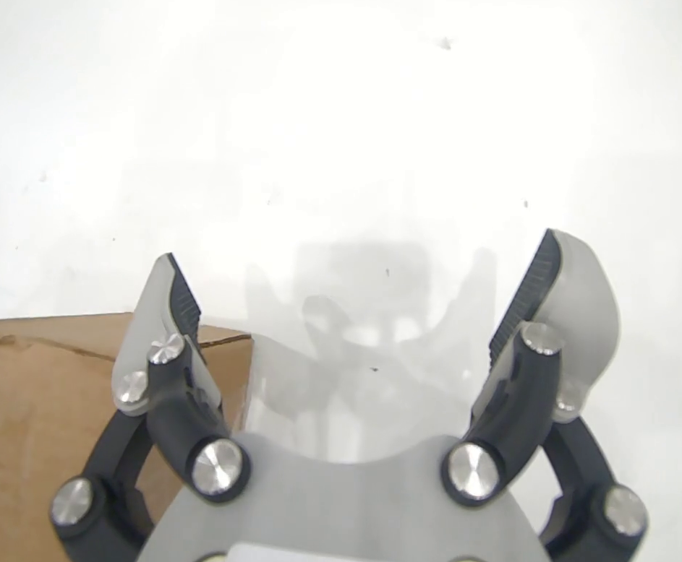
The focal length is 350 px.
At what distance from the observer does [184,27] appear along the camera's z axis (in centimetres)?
22.3

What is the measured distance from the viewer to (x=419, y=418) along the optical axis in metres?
0.170

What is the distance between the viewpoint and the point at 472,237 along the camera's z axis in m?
0.175

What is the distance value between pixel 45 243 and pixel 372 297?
8.48 inches

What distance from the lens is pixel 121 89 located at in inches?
8.87

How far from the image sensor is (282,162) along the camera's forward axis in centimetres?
19.7

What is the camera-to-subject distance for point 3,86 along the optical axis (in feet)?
0.818

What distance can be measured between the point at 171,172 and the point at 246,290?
0.305 ft

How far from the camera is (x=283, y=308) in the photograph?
0.187m

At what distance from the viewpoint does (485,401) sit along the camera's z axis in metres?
0.078

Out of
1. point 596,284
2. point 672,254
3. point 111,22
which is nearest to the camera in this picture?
point 596,284

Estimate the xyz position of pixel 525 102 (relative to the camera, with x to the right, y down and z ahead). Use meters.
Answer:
(0.102, -0.097, 0.177)

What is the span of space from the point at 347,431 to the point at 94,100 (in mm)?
275

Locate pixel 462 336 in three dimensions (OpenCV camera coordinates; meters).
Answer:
(0.059, 0.025, 0.171)

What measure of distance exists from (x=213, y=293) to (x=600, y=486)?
17.5 cm

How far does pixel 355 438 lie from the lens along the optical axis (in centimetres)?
17.4

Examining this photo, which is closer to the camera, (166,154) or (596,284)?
(596,284)

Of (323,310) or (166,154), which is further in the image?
(166,154)

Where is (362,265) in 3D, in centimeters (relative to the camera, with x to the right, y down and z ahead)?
(1.4, -0.9, 18.3)

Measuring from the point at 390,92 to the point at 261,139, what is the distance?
81mm

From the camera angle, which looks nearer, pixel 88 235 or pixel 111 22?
pixel 88 235

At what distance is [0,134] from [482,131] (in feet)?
1.144

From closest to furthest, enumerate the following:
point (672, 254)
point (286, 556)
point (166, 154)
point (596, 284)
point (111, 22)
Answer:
point (286, 556) < point (596, 284) < point (672, 254) < point (166, 154) < point (111, 22)
